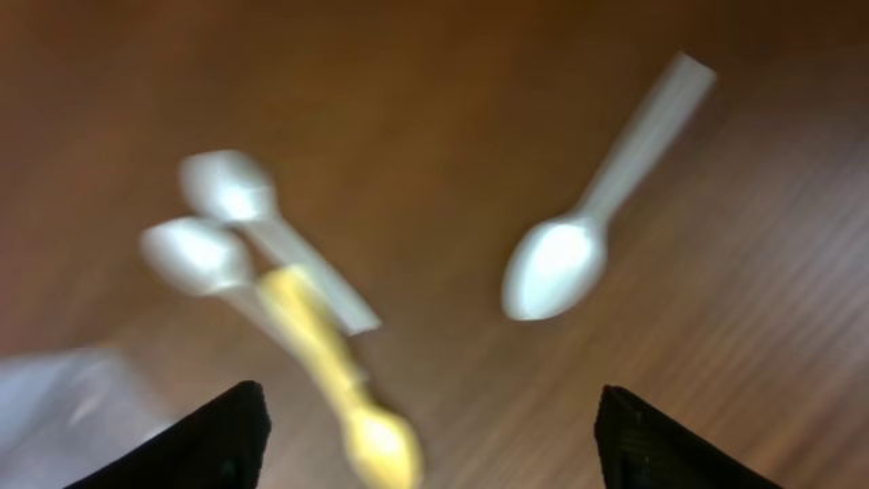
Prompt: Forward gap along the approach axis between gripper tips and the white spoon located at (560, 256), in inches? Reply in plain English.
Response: The approach-axis offset between the TCP and the white spoon located at (560, 256) is 6.2 in.

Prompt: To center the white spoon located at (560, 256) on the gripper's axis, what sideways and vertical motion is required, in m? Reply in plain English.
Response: The in-plane displacement from the gripper axis to the white spoon located at (560, 256) amounts to 0.074 m right and 0.041 m down.

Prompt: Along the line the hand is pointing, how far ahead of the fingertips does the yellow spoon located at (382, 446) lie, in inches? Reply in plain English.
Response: The forward distance from the fingertips along the approach axis to the yellow spoon located at (382, 446) is 4.8 in.

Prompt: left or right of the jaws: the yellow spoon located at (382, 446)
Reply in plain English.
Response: Aligning the TCP with the yellow spoon located at (382, 446) requires a shift to the left.

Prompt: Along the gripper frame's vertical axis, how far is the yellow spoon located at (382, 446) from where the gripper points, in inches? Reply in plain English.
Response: In gripper coordinates, the vertical correction needed to align with the yellow spoon located at (382, 446) is 6.1 in down.

